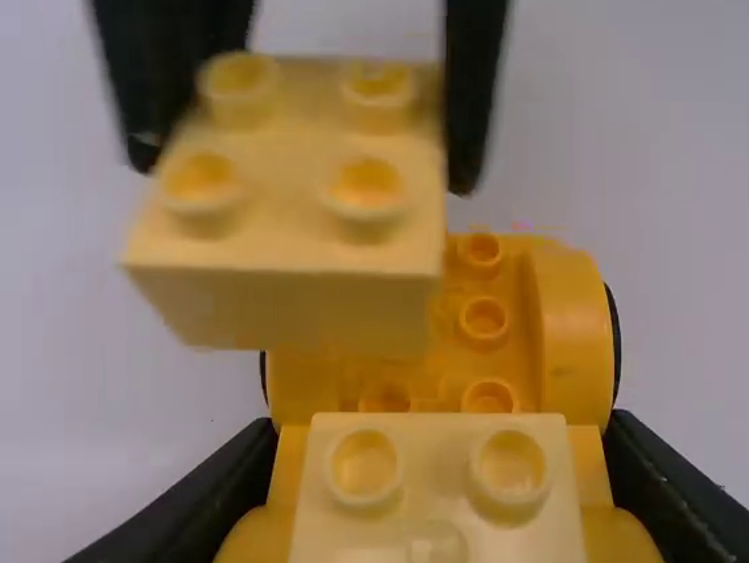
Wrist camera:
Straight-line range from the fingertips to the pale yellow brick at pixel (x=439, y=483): 3.3 centimeters.
